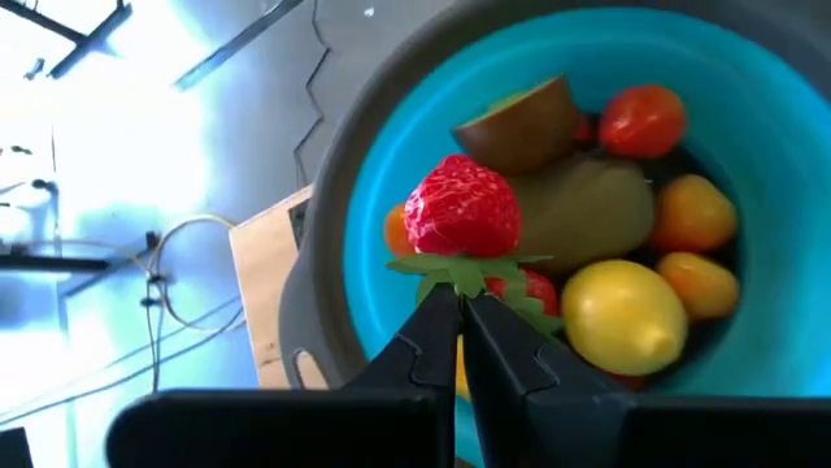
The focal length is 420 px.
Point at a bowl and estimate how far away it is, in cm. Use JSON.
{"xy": [388, 195], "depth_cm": 20.1}
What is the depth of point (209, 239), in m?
1.74
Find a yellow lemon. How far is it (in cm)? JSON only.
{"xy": [627, 316], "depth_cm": 14.7}
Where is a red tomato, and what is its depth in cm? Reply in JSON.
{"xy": [642, 117], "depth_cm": 16.0}
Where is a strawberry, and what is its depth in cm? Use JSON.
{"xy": [464, 212], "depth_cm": 10.7}
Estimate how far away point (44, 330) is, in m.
2.21
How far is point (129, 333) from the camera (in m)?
1.90
